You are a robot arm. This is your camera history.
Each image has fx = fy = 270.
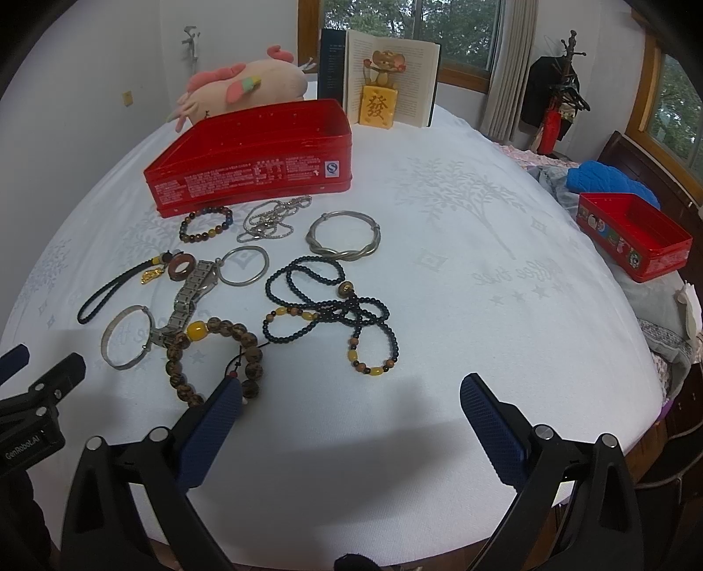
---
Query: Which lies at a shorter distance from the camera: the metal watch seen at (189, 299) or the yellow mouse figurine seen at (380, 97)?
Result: the metal watch
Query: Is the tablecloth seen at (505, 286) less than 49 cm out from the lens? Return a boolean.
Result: true
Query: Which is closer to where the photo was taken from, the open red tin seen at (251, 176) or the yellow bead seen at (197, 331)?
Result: The yellow bead is the nearer one.
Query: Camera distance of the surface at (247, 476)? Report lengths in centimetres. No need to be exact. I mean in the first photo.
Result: Depth: 12 cm.
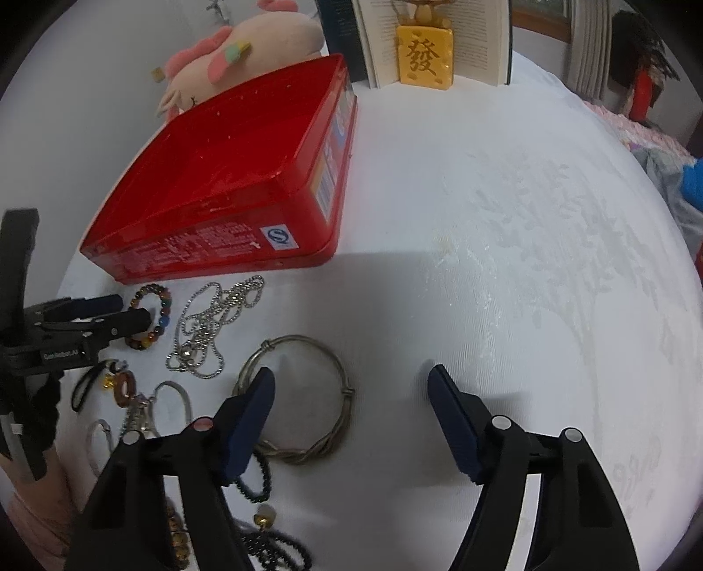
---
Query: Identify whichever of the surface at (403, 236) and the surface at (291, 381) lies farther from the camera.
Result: That's the surface at (403, 236).
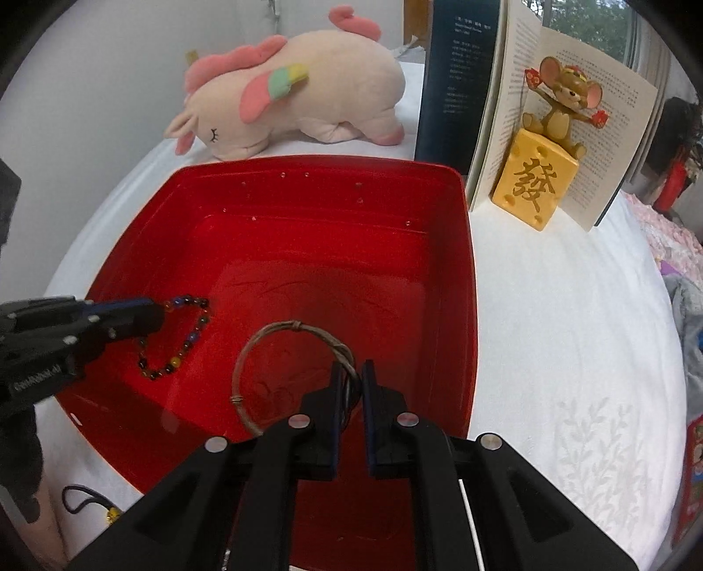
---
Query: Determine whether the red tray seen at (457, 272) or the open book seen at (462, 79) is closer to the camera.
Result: The red tray is nearer the lens.
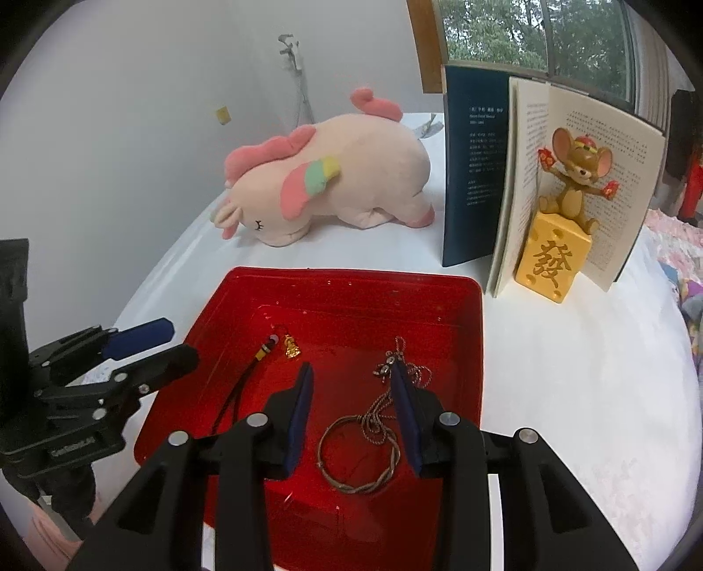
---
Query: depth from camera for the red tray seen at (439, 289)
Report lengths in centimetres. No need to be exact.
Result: It's about 21 cm away.
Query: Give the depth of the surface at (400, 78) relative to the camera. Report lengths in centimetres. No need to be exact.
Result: Depth: 117 cm.
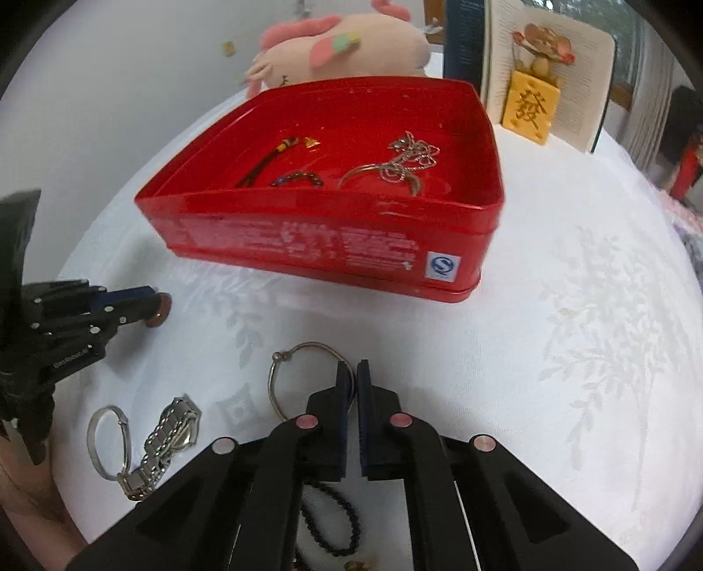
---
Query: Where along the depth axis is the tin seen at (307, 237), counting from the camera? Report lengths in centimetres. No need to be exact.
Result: I'd say 13 cm.
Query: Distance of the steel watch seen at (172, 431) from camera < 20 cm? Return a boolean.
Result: true
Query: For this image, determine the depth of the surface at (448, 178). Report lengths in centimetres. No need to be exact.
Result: Somewhere near 20 cm.
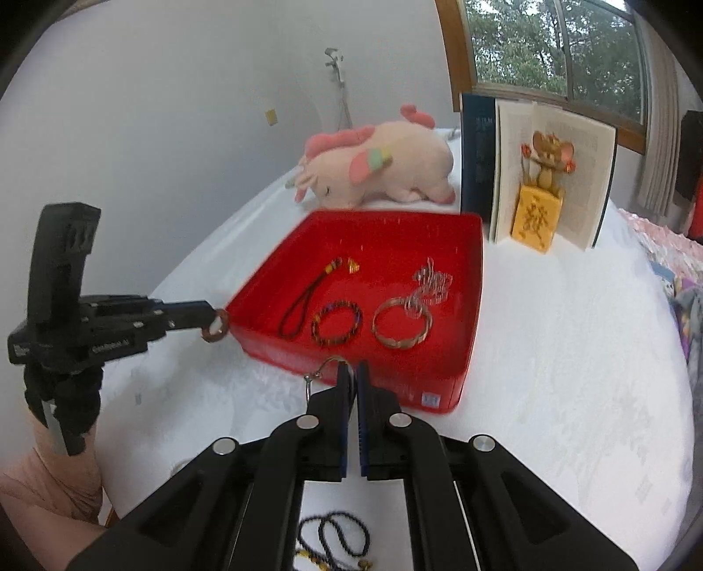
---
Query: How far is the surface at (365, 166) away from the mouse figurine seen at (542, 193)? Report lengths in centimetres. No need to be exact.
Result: Approximately 28 cm.
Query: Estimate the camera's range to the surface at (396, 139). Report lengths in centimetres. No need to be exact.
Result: The depth is 40 cm.
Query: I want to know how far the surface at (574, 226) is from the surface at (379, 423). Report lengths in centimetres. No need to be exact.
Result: Straight line: 44 cm.
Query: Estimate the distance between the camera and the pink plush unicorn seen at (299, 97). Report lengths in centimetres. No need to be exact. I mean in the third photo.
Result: Estimated at 23 cm.
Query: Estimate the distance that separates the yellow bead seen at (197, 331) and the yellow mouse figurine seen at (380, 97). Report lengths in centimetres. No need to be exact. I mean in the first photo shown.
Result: roughly 51 cm
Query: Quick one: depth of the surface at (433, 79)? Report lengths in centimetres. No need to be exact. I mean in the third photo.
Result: Close to 16 cm.
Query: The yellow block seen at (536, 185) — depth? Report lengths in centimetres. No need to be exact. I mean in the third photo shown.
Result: 19 cm.
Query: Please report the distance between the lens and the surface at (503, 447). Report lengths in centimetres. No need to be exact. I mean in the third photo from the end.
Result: 7 cm.
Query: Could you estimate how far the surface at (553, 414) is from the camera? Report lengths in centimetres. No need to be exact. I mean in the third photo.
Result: Close to 13 cm.
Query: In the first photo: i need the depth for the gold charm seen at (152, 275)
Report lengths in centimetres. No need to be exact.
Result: About 21 cm from the camera.
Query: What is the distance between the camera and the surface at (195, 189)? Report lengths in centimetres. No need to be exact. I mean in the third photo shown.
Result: About 22 cm.
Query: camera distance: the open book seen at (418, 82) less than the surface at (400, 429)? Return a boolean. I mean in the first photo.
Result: false
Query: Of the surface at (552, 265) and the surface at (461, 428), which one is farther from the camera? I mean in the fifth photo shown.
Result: That would be the surface at (552, 265).
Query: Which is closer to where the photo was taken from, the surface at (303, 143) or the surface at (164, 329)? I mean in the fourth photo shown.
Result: It's the surface at (164, 329).
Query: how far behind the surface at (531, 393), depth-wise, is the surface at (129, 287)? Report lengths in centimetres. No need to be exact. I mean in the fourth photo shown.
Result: By about 67 cm.
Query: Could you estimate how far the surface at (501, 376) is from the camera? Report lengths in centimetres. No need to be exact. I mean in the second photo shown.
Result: I'd estimate 11 cm.
